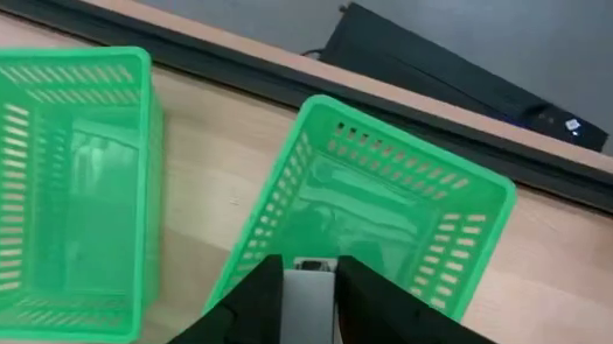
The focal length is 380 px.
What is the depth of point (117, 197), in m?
0.249
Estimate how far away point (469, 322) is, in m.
0.235
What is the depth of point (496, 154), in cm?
22.7
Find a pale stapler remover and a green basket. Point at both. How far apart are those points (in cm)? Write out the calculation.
Pale stapler remover: pixel (305, 332), depth ~ 9.1 cm
Green basket: pixel (396, 222), depth ~ 24.1 cm
Gap across the image ~ 7.2 cm
Depth gap = 24.1 - 9.1 = 15.0 cm
Total distance = sqrt(gap across the image**2 + depth gap**2) = sqrt(7.2**2 + 15.0**2) = 16.6 cm
